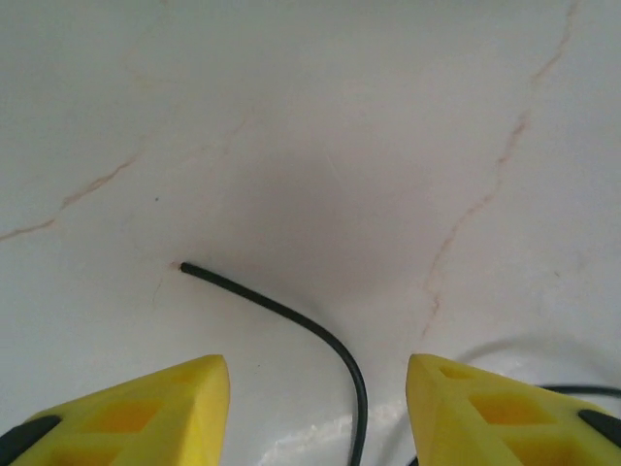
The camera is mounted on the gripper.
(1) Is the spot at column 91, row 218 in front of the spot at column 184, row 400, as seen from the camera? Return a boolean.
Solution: false
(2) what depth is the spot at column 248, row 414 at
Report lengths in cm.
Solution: Its depth is about 12.6 cm.
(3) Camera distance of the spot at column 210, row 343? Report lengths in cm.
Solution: About 12.3 cm.
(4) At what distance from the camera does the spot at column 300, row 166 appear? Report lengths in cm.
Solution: Estimated at 11.9 cm.
